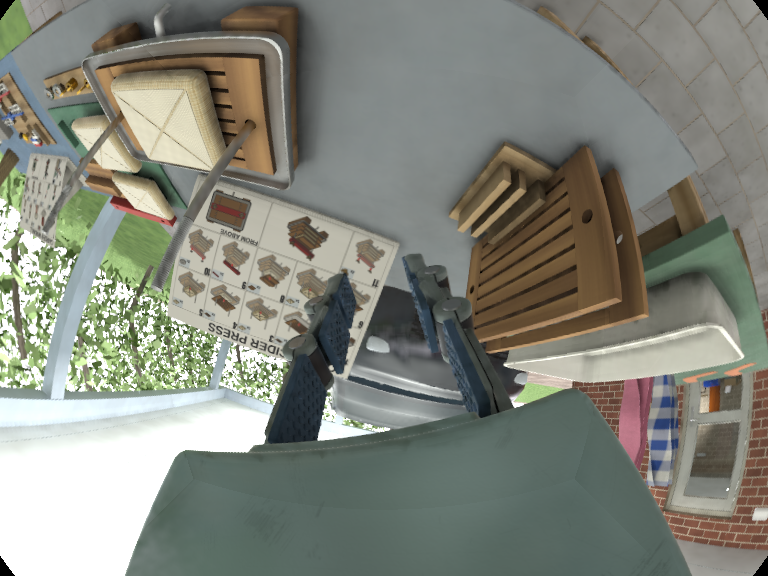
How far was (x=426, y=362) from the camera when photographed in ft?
6.451

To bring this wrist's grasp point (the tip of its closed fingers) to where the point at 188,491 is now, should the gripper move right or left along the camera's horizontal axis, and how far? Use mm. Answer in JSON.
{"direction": "left", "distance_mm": 37}

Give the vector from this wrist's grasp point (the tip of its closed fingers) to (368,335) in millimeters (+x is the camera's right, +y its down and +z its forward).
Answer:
(-110, 343, 1871)

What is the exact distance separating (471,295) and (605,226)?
248 mm

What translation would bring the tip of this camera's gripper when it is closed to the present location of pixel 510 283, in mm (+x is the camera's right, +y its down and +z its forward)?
(159, -9, 154)

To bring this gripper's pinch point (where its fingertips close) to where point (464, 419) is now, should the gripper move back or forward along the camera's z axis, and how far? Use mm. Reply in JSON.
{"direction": "back", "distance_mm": 121}

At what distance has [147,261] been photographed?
5230 millimetres

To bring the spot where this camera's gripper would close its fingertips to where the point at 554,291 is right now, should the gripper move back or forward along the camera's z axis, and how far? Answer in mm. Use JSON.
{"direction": "forward", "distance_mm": 60}

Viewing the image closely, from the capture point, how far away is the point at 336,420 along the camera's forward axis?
21.174 feet

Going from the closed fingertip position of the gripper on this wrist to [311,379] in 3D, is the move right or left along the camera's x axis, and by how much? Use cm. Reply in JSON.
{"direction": "left", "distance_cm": 2.6}

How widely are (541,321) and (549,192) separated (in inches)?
6.02

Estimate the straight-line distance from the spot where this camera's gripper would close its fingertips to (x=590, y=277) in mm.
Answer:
173

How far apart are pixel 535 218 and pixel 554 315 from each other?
132 millimetres

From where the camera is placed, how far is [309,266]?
0.509 metres

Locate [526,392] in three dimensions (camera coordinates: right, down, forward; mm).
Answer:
(7068, 5183, 12118)

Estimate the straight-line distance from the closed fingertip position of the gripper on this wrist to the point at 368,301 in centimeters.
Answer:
37.4

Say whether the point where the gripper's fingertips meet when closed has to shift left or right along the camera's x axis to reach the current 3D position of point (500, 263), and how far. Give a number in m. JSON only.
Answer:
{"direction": "right", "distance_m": 0.157}

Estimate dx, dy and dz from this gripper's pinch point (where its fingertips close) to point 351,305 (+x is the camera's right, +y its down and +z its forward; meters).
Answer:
(-0.017, 0.007, 0.006)

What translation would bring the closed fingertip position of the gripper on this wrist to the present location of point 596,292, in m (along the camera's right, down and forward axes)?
(0.169, 0.000, 0.007)

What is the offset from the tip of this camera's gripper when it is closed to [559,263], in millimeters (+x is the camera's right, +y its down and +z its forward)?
(170, -27, 62)
